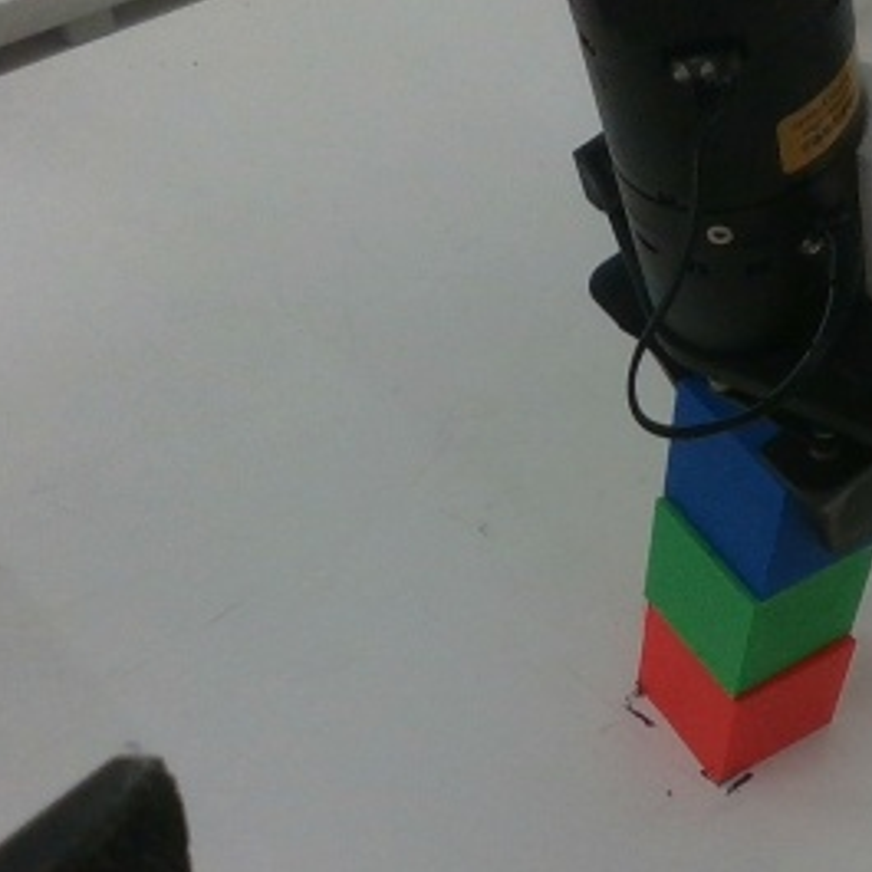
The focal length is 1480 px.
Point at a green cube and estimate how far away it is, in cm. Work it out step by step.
Position in the image: (751, 636)
Endpoints: (645, 586), (847, 632)
Size in pixels = √((847 - 645)² + (632 - 586)²) = 207 px
True size ≈ 6.6 cm
Depth = focal length · true size / size in pixels = 1480 · 6.6 / 207 = 47.2 cm
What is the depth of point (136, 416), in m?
0.60
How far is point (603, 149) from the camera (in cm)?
37.5
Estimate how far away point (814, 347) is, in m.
0.33
